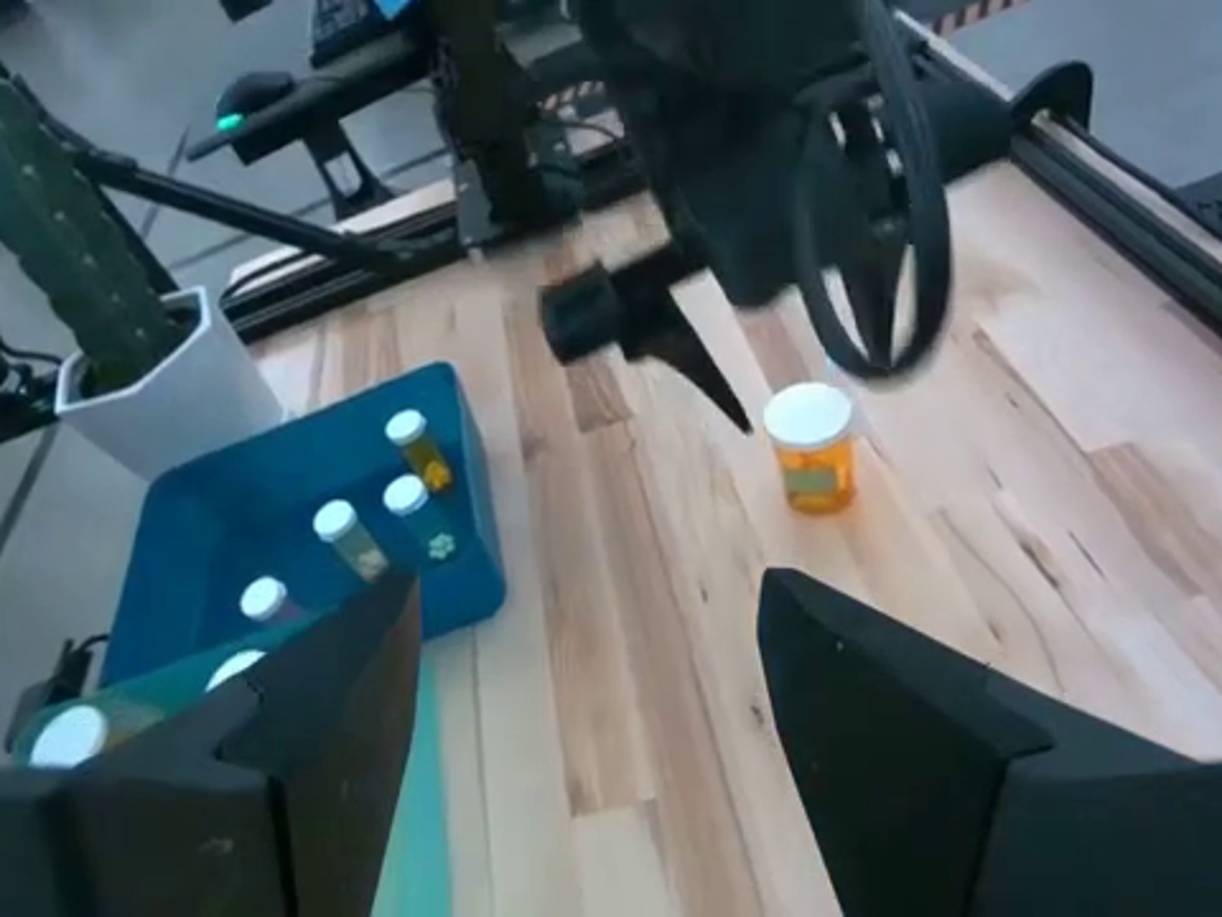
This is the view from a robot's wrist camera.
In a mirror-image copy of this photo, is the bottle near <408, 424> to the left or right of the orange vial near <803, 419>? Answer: right
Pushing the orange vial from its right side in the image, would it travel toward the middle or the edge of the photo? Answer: the middle
